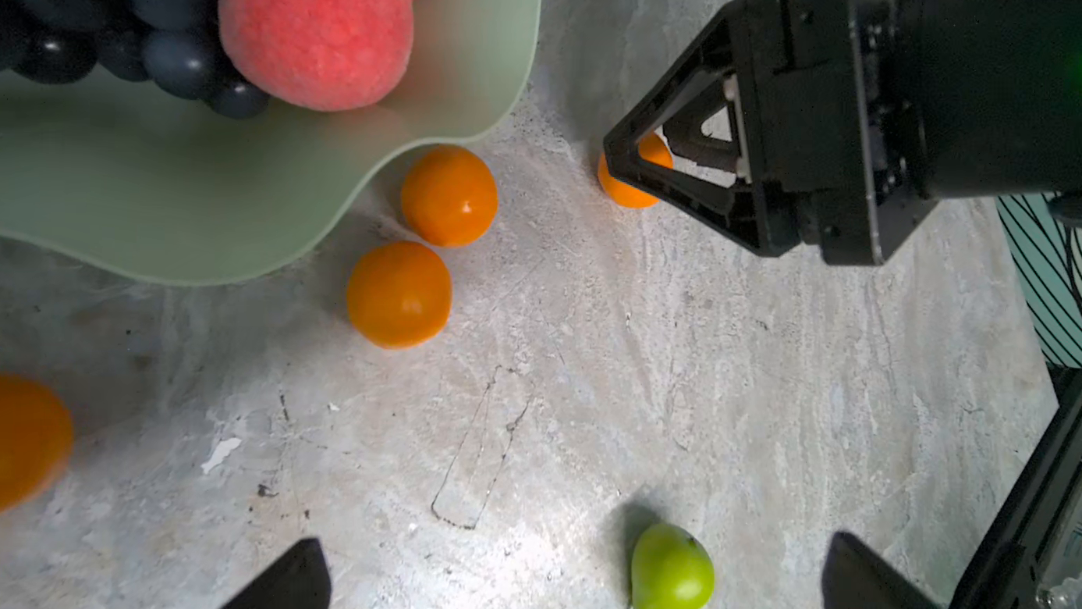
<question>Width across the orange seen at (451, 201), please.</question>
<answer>approx. 1.2 inches</answer>
